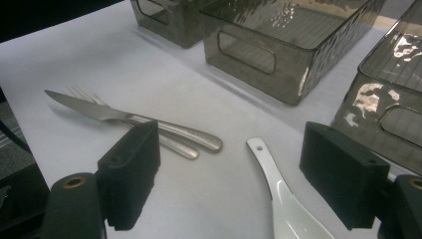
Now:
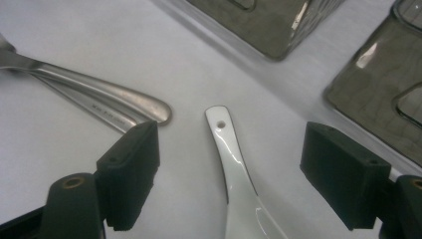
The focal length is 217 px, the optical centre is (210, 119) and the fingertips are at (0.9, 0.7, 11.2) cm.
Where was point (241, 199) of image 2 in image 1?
[281, 196]
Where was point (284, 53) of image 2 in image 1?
[297, 100]
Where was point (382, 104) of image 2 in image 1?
[373, 128]
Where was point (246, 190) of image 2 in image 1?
[284, 190]
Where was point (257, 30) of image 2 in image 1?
[276, 87]
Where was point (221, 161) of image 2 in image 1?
[263, 172]
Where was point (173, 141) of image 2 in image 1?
[225, 163]
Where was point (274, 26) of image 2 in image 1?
[287, 83]
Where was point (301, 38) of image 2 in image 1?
[308, 90]
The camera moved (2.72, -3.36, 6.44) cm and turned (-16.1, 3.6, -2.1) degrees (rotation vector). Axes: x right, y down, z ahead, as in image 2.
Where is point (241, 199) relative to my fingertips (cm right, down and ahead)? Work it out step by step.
Match in image 1: (281, 196)
Lens distortion: small
With the camera's turn undone = (281, 196) rotated by (16.1, -3.6, 2.1) degrees = (261, 133)
Parallax in y = 133 - 199 = -66 px
Pixels from centre = 133 - 119 = 14 px
Depth = (focal length * move down - pixels from centre * move ahead) / parallax = (217 * (-3.36) - 14 * 6.44) / (-66) = (-729.12 - 90.16) / (-66) = -819.28 / (-66) = 12.4 cm
Right of the camera = (x - centre x) * depth / focal length = (241 - 210) * 12.4 / 217 = 1.8 cm
Down from the camera = (y - centre y) * depth / focal length = (199 - 119) * 12.4 / 217 = 4.6 cm
Offset = (right, down, depth) - fingertips = (1.8, 4.6, 12.4) - (0.9, 0.7, 11.2) = (0.9, 3.9, 1.2) cm
Between the fingers? no
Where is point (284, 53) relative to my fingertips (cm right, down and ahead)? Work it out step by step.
Match in image 1: (297, 100)
Lens distortion: small
With the camera's turn undone = (297, 100) rotated by (16.1, -3.6, 2.1) degrees = (288, 40)
Parallax in y = 40 - 53 = -13 px
Pixels from centre = 40 - 119 = -79 px
Depth = (focal length * move down - pixels from centre * move ahead) / parallax = (217 * (-3.36) - (-79) * 6.44) / (-13) = (-729.12 - (-508.76)) / (-13) = -220.36 / (-13) = 17.0 cm
Right of the camera = (x - centre x) * depth / focal length = (284 - 210) * 17.0 / 217 = 5.8 cm
Down from the camera = (y - centre y) * depth / focal length = (53 - 119) * 17.0 / 217 = -5.2 cm
Offset = (right, down, depth) - fingertips = (5.8, -5.2, 17.0) - (0.9, 0.7, 11.2) = (4.9, -5.9, 5.8) cm
Between the fingers? no
